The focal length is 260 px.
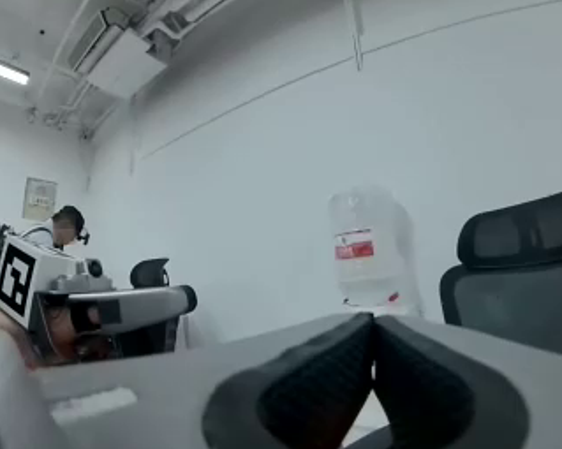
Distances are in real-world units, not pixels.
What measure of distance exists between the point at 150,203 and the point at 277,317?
1.669 meters

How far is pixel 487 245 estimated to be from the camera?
590 millimetres

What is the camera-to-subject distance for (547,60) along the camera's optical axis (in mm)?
658

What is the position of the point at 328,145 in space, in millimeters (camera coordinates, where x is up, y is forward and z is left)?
(420, 1361, -240)

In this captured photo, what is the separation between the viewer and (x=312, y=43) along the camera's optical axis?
58.64 inches

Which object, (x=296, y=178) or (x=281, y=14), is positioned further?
(x=281, y=14)

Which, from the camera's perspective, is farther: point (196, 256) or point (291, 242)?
point (196, 256)

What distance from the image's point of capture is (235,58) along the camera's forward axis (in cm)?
194.9

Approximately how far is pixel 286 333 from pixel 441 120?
124.7cm

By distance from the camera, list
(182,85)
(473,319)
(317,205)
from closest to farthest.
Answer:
(473,319), (317,205), (182,85)

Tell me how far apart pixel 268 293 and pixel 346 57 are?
1.437m

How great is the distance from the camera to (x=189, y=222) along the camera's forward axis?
81.72 inches

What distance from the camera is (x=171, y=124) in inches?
94.48

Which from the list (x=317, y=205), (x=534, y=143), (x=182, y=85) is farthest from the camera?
(x=182, y=85)

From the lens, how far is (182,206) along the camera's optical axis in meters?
2.150

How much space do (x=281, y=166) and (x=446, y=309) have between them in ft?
3.813

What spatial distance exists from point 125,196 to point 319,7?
2.610 metres

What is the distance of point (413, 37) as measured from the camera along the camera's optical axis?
3.545 ft

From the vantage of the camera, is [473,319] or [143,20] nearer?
[473,319]

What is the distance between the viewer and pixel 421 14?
1.047m

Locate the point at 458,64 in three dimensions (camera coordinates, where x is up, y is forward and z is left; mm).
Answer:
(771, 932, -815)

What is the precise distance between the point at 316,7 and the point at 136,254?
261.6cm

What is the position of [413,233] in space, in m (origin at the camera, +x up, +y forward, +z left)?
(-0.051, 1.069, -0.568)
